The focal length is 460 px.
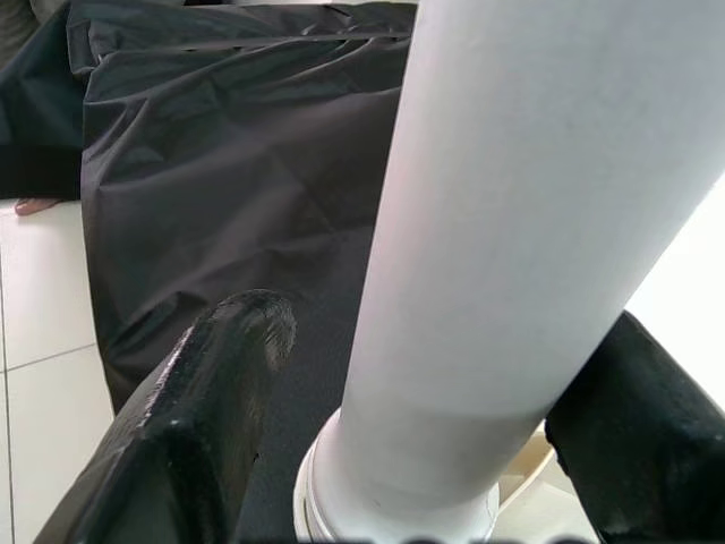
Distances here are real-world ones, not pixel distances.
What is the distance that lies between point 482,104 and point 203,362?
0.164 ft

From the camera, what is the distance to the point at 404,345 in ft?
0.21

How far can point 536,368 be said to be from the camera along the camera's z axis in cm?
6.3

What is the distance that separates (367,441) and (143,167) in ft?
0.75

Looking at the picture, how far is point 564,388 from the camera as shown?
0.07m

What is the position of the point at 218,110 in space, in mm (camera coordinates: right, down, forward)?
(-97, -104, 305)

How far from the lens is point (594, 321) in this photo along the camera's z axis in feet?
0.20

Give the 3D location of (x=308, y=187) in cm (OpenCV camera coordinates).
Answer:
(-3.0, -4.4, 25.6)

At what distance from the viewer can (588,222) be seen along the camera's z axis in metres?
0.05

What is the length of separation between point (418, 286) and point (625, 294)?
0.03 meters

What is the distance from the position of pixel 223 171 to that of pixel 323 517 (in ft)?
0.67

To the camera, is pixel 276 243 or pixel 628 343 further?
pixel 276 243

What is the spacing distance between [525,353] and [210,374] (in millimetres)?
43

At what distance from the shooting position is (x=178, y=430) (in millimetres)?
57

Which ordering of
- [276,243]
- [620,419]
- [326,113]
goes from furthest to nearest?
1. [326,113]
2. [276,243]
3. [620,419]

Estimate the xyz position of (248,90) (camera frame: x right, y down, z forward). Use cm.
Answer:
(-8.3, -12.7, 33.1)

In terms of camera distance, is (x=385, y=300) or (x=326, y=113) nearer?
(x=385, y=300)

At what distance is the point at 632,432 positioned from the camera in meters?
0.06

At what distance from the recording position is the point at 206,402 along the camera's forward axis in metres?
0.06

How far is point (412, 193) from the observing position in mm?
58

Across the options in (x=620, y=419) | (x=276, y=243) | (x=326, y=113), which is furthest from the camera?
(x=326, y=113)

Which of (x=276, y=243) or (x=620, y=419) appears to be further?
(x=276, y=243)
